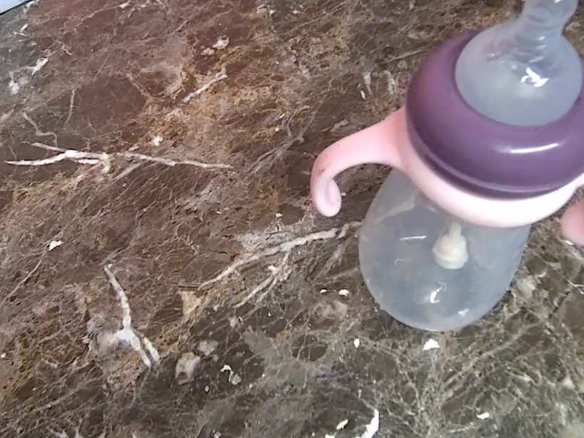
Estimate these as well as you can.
[request] Estimate the camera's range to the spot at [50, 435]. Use millimetres. Just the number.
[reply] 252
[request] Depth reading at the spot at [272, 95] (millimetres)? Just the number.
[reply] 374
[request] Please compute the straight-line distance between the spot at [544, 431] and the spot at [321, 65]. Use millimetres. Just the number.
[reply] 275
[request] the depth at the spot at [544, 431] (millimetres)? Just the number.
[reply] 257
[request] Tell me the distance from the camera to the spot at [321, 65]. Use millimetres. Just the number.
[reply] 390
[request] In terms of distance to the camera, which is greater: the spot at [246, 288] or the spot at [557, 125]?
[reply] spot at [246, 288]
[request] depth of the spot at [15, 255]
Use millimetres. Just the number.
[reply] 305
